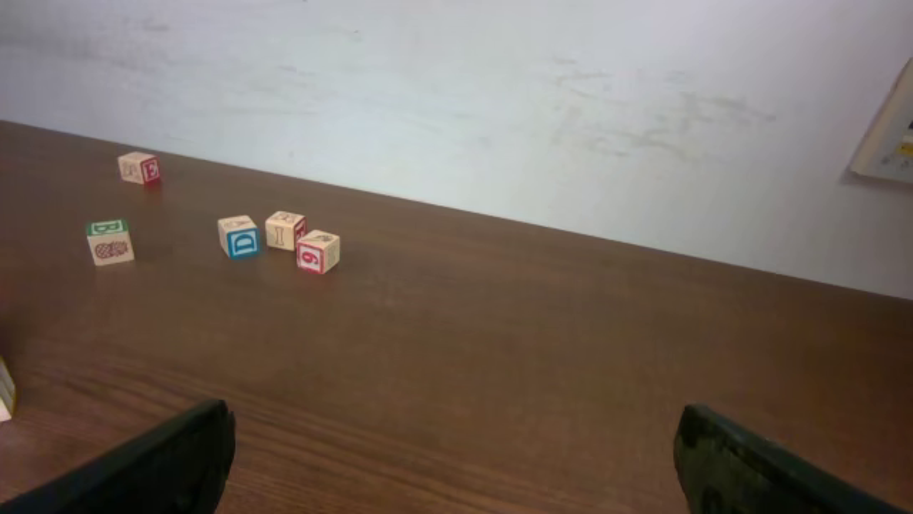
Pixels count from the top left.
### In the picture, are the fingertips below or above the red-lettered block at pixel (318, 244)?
The fingertips appear below the red-lettered block at pixel (318, 244) in the picture.

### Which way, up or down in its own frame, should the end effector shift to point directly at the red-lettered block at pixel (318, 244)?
It's down in the gripper's frame.

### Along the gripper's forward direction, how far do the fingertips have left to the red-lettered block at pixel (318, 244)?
33.8 centimeters along the approach axis.

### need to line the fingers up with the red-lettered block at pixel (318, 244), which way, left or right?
Left.

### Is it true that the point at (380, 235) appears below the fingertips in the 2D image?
No.

